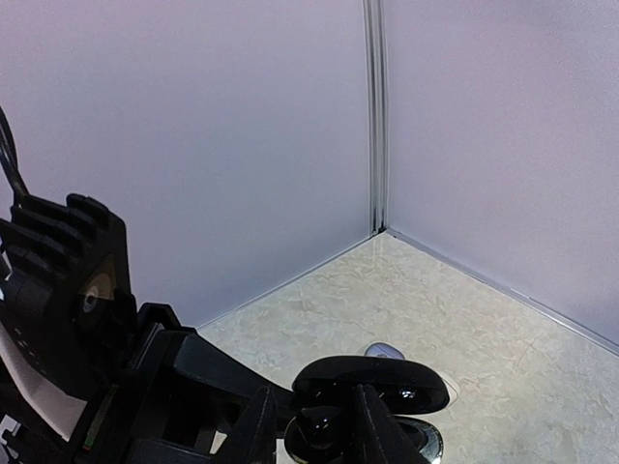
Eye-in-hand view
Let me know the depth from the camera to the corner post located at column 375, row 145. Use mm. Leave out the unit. 719
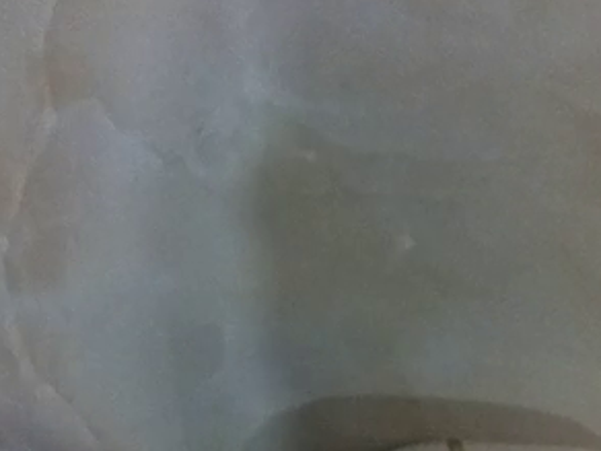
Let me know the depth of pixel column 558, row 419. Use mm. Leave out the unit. 73
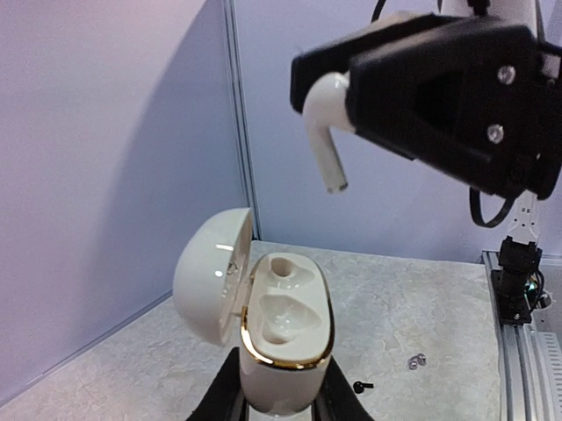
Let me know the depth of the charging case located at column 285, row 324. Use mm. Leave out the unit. 69
